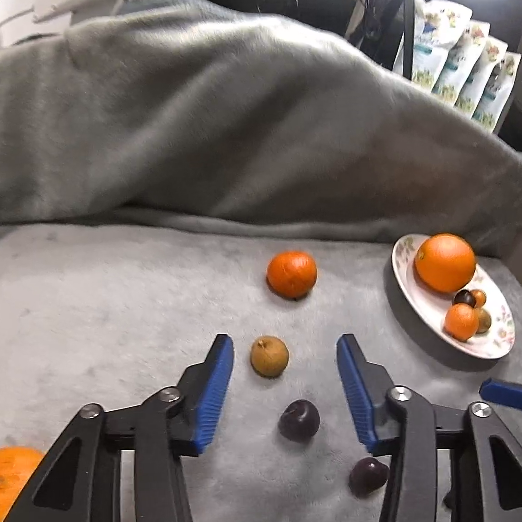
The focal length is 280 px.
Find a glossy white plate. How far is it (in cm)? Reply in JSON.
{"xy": [494, 344], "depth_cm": 22.2}
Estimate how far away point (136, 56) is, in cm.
13.8
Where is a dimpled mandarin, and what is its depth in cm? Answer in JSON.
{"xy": [292, 273], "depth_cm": 21.6}
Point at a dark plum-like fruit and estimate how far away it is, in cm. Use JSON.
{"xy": [299, 420], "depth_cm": 14.3}
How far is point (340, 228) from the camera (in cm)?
31.6
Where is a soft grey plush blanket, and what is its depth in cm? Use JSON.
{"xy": [109, 330], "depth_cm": 16.3}
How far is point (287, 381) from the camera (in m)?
0.177
